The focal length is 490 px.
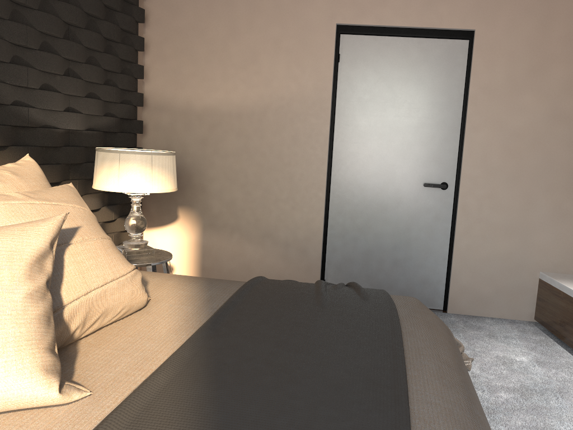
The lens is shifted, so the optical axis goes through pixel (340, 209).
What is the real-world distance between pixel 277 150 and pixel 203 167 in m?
0.61

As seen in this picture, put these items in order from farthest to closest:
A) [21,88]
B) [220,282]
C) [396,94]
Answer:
[396,94] > [21,88] > [220,282]

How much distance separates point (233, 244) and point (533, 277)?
2303 mm

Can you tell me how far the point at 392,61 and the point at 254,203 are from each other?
149 cm

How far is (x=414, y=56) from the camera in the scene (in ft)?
11.9

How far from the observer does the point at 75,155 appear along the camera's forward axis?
2910 millimetres

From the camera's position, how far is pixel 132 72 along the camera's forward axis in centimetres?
352

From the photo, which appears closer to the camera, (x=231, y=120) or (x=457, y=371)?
(x=457, y=371)

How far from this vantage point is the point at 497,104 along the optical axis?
355 cm

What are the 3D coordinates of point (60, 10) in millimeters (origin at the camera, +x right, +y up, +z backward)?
(-1543, 1096, -2710)

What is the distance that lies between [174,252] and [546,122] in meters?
3.00

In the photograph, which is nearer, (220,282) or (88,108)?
(220,282)

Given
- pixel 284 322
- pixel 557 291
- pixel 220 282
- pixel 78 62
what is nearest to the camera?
pixel 284 322

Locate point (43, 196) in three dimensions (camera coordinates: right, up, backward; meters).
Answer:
(-0.88, 0.04, -1.46)

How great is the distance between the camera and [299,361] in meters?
1.31

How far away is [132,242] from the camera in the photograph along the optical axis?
2.90m

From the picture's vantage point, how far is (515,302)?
12.1 feet

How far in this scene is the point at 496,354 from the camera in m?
3.04

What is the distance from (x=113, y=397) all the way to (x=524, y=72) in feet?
10.9

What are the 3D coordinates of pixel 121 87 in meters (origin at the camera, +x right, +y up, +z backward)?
(-1.50, 0.84, -3.37)

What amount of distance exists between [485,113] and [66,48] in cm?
272

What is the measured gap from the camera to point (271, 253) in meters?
3.86

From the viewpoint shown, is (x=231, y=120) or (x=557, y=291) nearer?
(x=557, y=291)
